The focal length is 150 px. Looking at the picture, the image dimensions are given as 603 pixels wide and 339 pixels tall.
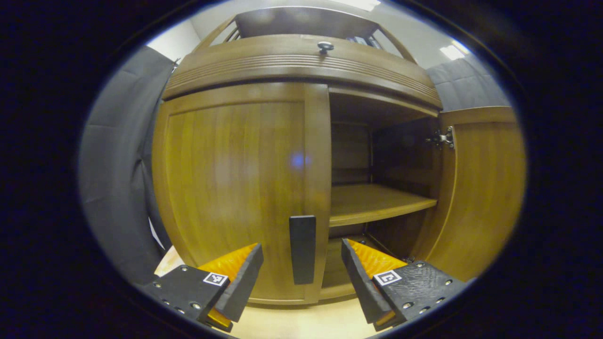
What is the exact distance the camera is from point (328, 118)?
0.627 ft

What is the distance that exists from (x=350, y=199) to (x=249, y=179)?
9.98 inches

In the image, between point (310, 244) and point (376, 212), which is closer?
point (310, 244)

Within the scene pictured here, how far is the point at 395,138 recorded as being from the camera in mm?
421

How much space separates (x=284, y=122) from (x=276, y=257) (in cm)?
23.6

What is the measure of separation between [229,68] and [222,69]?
1.3 cm

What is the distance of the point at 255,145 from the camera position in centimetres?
18.7

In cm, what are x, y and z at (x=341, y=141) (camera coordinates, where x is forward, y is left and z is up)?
(58.9, -16.8, 13.8)

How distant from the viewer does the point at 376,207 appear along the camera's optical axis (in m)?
0.274

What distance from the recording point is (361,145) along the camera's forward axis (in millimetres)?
600

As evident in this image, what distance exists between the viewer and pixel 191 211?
186mm

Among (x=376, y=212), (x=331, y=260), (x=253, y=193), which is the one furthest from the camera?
(x=331, y=260)

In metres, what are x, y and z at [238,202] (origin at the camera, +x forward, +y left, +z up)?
(0.193, 0.087, -0.049)

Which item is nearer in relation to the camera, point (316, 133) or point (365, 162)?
point (316, 133)

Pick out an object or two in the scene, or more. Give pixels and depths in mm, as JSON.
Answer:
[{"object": "wooden shoe cabinet", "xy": [302, 61], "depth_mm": 177}, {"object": "shelf", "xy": [372, 202], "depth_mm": 307}, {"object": "dark vertical handle", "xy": [303, 249], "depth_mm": 168}]

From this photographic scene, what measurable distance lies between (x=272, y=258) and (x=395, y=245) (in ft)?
1.423

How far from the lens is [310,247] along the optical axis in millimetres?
169

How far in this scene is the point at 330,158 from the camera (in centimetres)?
19.6
